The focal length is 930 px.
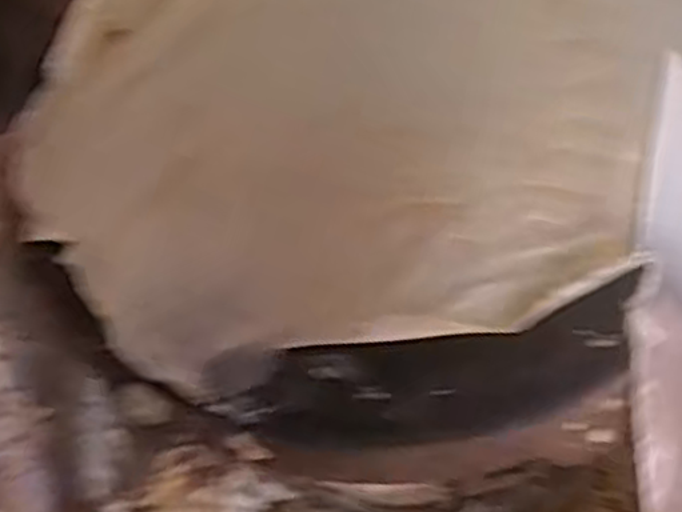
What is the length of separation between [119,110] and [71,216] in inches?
3.90

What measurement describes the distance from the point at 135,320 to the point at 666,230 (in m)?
0.404

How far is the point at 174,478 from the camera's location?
0.746 m

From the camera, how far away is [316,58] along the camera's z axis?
30.74 inches

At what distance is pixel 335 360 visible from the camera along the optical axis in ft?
2.234

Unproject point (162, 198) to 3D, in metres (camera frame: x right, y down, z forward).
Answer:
(-0.139, -0.047, 0.756)

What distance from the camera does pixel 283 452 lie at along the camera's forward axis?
26.91 inches

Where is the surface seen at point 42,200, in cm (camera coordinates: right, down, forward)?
(-24.0, -4.6, 79.0)

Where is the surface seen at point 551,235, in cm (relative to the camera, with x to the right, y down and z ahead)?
(15.9, -1.6, 68.6)

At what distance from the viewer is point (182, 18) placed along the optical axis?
2.671 ft

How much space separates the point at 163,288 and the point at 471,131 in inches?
10.50

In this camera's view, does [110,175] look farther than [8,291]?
No

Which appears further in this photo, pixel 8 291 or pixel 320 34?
pixel 8 291

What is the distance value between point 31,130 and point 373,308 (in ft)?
1.166

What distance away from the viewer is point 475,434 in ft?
2.218

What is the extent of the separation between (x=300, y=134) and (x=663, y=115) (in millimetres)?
352

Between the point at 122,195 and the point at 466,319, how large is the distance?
0.298m

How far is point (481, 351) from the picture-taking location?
673 millimetres

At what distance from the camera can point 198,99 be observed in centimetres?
78.2

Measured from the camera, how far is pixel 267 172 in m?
0.748
